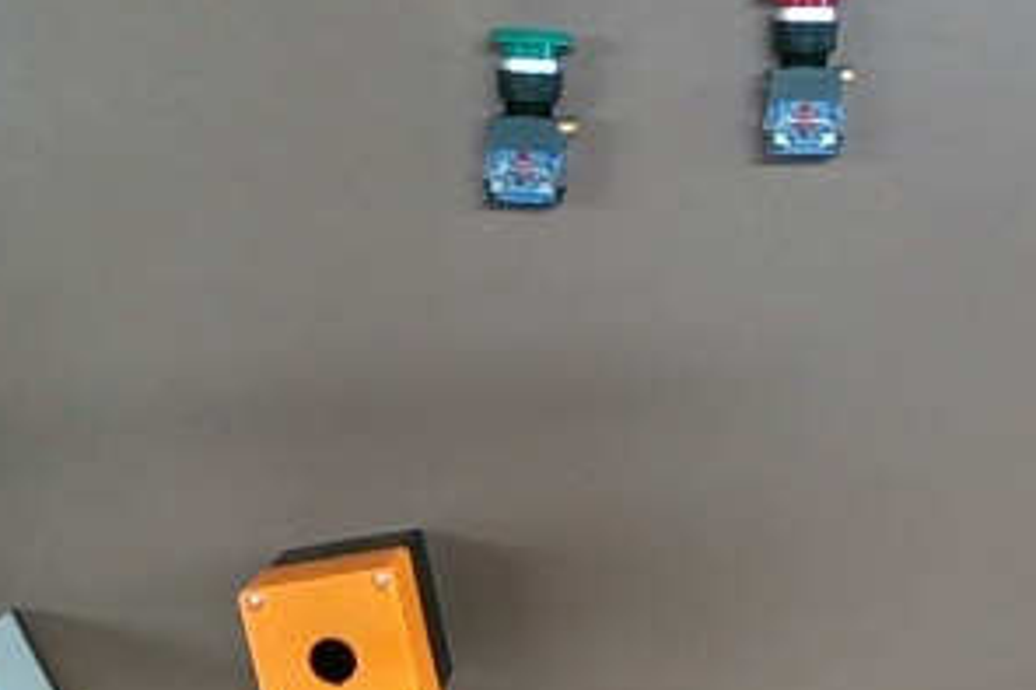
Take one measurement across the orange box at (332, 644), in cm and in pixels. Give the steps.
Real size ≈ 8.4 cm
Edge pixels: (253, 660), (439, 623)
Size in pixels = √((439 - 253)² + (660 - 623)²) = 190 px
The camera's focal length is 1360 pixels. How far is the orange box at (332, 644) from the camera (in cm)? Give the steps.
Distance = focal length × real size / size in pixels = 1360 × 8.4 / 190 = 60.1 cm
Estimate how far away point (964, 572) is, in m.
0.665
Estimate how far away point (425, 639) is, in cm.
63.0
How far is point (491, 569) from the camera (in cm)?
66.8
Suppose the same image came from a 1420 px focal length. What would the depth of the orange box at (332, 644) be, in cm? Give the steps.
Distance = focal length × real size / size in pixels = 1420 × 8.4 / 190 = 62.8 cm
